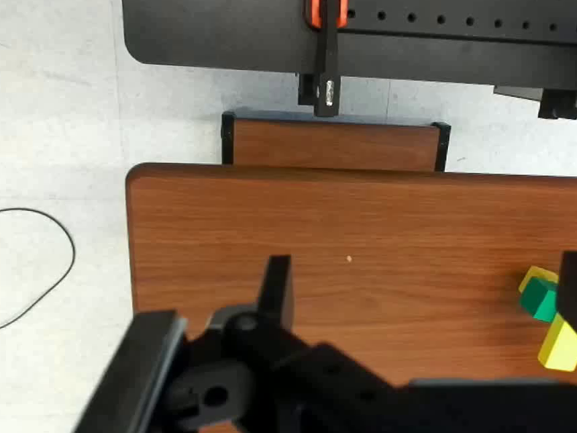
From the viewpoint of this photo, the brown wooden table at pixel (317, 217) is seventeen inches away.
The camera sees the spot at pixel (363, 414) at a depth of three inches.
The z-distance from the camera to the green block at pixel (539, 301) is seventeen inches.
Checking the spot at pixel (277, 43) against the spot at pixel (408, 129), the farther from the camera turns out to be the spot at pixel (408, 129).
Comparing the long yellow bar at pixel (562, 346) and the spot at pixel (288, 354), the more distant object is the long yellow bar at pixel (562, 346).
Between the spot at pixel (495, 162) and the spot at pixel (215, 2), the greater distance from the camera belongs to the spot at pixel (495, 162).
